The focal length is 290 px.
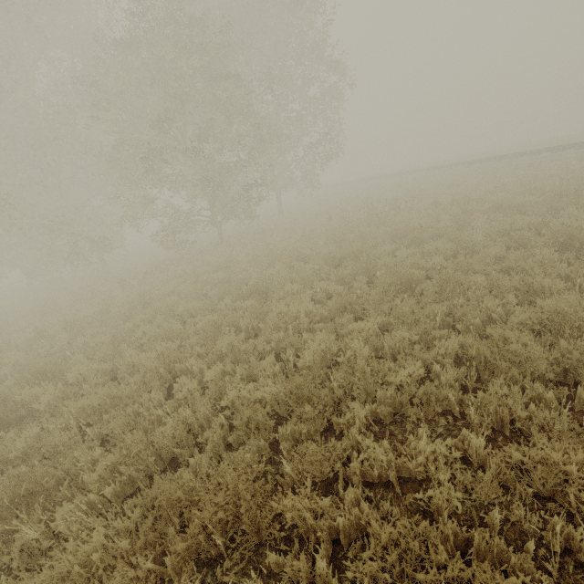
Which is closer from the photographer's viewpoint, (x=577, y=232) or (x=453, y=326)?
(x=453, y=326)

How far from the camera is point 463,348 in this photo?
4.71 metres

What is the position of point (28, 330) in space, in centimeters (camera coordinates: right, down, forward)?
(-971, 143, 1077)

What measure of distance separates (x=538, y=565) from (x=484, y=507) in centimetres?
48

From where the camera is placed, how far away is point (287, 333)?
6.50m

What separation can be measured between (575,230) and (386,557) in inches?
301

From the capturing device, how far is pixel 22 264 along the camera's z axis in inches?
668

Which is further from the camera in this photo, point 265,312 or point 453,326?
point 265,312

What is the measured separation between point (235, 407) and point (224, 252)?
11.4m

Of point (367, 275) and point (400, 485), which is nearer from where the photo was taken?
point (400, 485)

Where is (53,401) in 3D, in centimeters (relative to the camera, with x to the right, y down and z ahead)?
(-468, 214, 572)

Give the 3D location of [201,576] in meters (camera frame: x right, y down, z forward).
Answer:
(-0.82, 2.58, 2.65)

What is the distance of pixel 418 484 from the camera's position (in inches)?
122

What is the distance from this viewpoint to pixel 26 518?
3.19 m

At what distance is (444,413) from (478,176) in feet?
65.2

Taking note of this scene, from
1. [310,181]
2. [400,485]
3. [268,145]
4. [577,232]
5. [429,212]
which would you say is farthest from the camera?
[310,181]

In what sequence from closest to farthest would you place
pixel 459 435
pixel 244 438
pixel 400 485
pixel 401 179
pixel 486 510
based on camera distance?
pixel 486 510, pixel 400 485, pixel 459 435, pixel 244 438, pixel 401 179

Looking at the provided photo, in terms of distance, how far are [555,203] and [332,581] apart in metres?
11.3

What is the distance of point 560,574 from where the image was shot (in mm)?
2254

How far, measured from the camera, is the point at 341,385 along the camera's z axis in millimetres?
4617

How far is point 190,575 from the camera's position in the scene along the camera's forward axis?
8.74 feet

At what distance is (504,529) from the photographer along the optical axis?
2504 millimetres

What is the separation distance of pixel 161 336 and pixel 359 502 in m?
6.33
